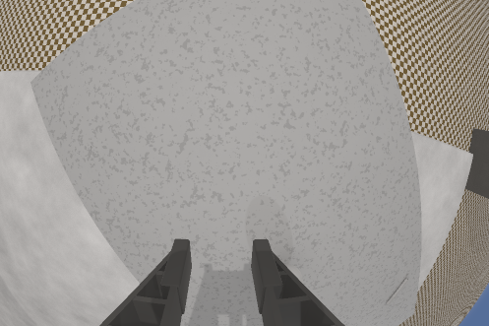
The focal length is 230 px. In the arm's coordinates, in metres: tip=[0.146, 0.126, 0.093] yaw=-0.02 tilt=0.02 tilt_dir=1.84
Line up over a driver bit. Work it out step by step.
Driver bit: at (397, 291)
Going straight down, the gripper lands at: (222, 190)
Gap right in the image: about 0.257 m
Gap up in the image: about -0.176 m
Image right, in the arm's axes = (cos(yaw), sin(yaw)) = (cos(-0.02), sin(-0.02)) = (1.000, -0.020)
Image up, in the arm's axes = (-sin(yaw), cos(yaw)) = (0.020, 1.000)
Move = gap right * image right + gap up * image up = 0.257 * (1.000, -0.020) + (-0.176) * (0.020, 1.000) = (0.253, -0.181) m
Goal = tip + move = (0.146, 0.126) + (0.253, -0.181) = (0.399, -0.055) m
Length of the move = sqrt(0.253^2 + (-0.181)^2) = 0.311 m
Already lined up (within 0.02 m)? 0.311 >= 0.02, so no
